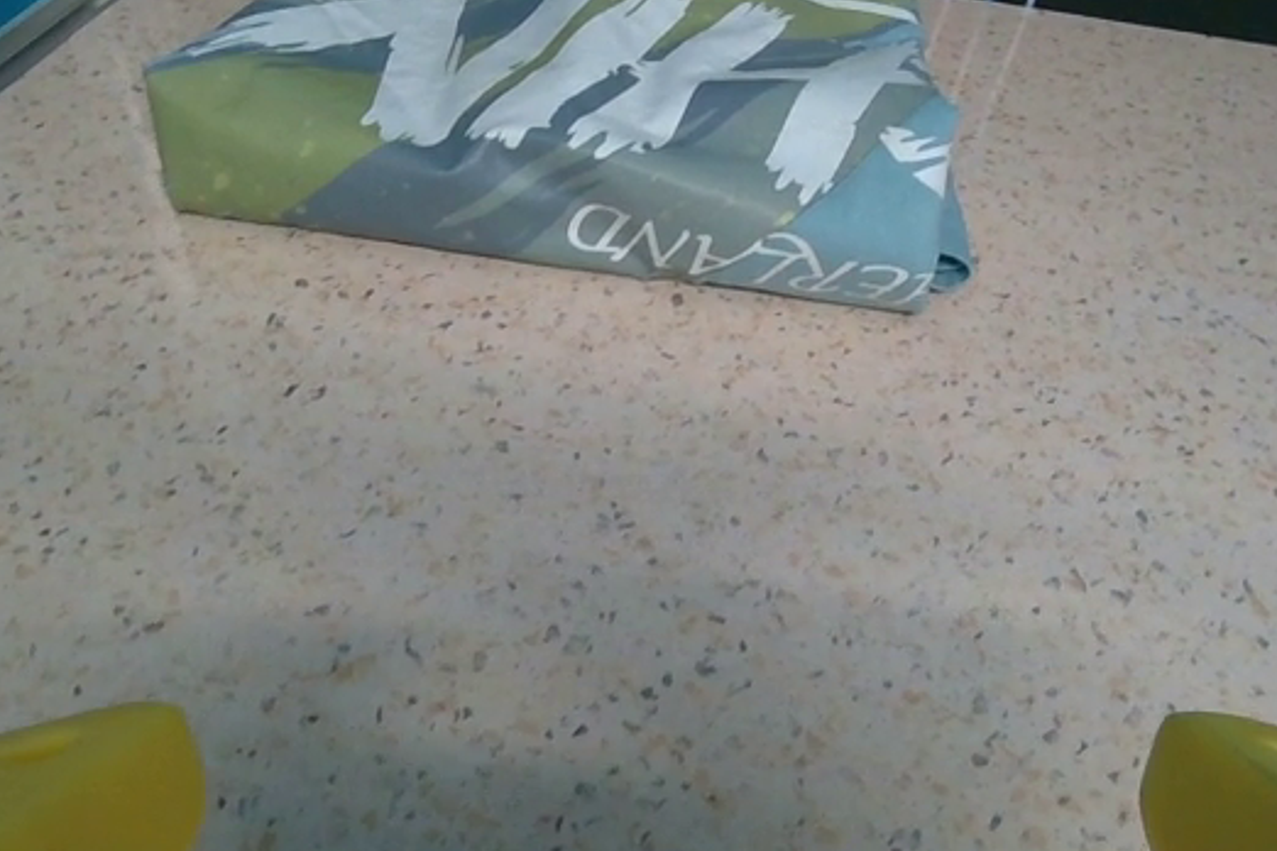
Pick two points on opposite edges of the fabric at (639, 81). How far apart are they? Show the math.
Physical span ≈ 19.7 cm
Opposite edges: (232, 22), (956, 127)
Apparent span = sqrt((956 - 232)^2 + (127 - 22)^2) = 732 px
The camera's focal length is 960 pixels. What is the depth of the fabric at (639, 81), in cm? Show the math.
Distance = focal length * physical span / apparent span = 960 * 19.7 / 732 = 25.8 cm
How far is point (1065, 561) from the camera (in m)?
0.21
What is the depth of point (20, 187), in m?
0.27
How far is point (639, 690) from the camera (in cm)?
17.8
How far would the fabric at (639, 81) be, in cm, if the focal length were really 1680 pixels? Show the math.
Distance = focal length * physical span / apparent span = 1680 * 19.7 / 732 = 45.2 cm
